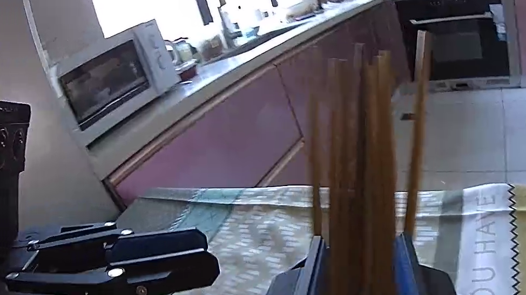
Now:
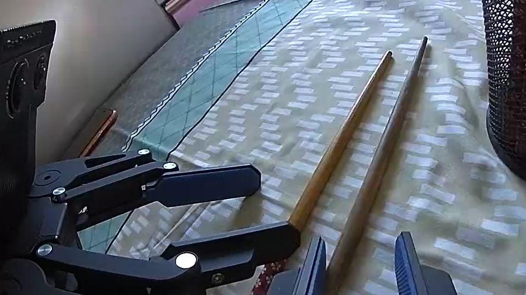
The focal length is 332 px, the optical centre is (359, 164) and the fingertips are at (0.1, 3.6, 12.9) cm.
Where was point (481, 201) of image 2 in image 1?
out of view
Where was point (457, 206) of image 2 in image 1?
out of view
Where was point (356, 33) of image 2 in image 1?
[249, 276]
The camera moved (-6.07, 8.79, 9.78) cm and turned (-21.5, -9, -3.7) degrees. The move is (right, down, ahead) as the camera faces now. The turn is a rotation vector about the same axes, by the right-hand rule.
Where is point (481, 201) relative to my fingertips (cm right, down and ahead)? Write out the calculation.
In image 1: out of view, so can't triangulate
Depth ≈ 13.0 cm
Right of the camera ≈ 5.1 cm
Down from the camera ≈ 1.6 cm
From the fingertips = (right, down, depth) - fingertips = (5.1, 1.6, 13.0) - (0.1, 3.6, 12.9) = (5.0, -2.0, 0.1) cm
Would the fingertips close on that exact spot? no
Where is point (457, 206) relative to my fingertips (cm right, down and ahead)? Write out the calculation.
In image 1: out of view, so can't triangulate
Depth ≈ 13.3 cm
Right of the camera ≈ 4.1 cm
Down from the camera ≈ 1.7 cm
From the fingertips = (right, down, depth) - fingertips = (4.1, 1.7, 13.3) - (0.1, 3.6, 12.9) = (4.0, -1.9, 0.4) cm
Would the fingertips close on that exact spot? maybe
